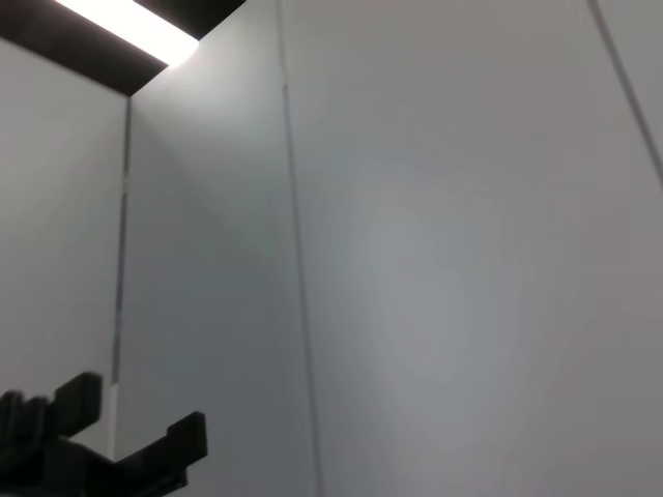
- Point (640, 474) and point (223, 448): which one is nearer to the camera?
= point (640, 474)
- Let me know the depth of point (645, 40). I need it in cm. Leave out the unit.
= 58.9
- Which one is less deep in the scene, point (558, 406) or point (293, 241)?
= point (558, 406)
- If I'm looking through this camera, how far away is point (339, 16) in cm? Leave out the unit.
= 89.1
